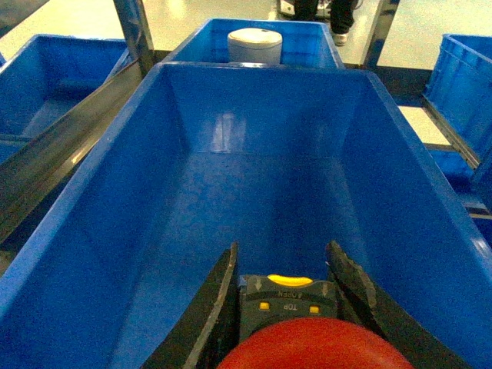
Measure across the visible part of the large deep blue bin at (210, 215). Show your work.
Actual span ≈ 34.9 cm
Edges: (47, 215), (467, 215)
Span in the image = 467 − 47 = 420 px
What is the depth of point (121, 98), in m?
0.83
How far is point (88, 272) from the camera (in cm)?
28.9
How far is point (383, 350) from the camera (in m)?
0.07
